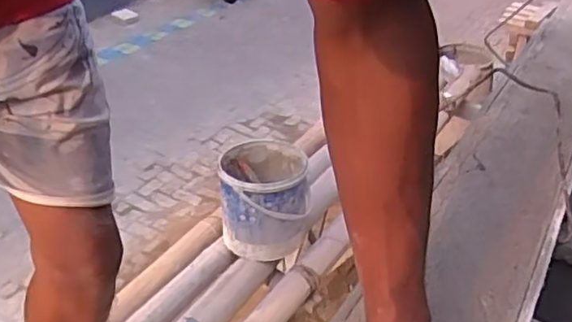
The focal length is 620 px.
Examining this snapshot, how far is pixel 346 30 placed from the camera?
1.240 ft

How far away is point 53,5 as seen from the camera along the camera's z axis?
576 millimetres

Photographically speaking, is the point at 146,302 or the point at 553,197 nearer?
the point at 553,197

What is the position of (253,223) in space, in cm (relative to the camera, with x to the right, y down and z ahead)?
(-6.2, 11.7, 117.5)

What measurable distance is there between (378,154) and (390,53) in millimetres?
68

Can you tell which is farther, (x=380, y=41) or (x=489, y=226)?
(x=489, y=226)

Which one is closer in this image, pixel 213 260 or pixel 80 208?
pixel 80 208

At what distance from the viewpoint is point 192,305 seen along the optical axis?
3.773 ft

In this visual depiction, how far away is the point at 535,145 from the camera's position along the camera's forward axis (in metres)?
0.807

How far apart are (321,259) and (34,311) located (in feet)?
2.118

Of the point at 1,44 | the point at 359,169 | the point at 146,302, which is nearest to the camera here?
the point at 359,169

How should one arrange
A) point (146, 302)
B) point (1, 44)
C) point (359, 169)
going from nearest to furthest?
point (359, 169) < point (1, 44) < point (146, 302)

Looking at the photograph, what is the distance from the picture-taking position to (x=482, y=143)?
782mm

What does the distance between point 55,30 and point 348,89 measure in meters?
0.316

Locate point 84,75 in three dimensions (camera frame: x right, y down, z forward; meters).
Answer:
(-0.191, -0.081, 0.598)

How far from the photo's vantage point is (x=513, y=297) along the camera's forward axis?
0.564m

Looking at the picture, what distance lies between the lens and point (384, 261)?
433 millimetres

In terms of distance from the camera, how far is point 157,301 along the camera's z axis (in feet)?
3.798

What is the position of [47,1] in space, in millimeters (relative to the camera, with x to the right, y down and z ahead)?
(-217, -145, 573)

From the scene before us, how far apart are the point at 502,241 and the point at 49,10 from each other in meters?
0.495

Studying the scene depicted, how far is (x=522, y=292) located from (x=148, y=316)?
0.742 metres

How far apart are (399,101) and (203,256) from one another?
3.044 feet

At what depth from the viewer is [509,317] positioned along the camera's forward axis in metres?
0.540
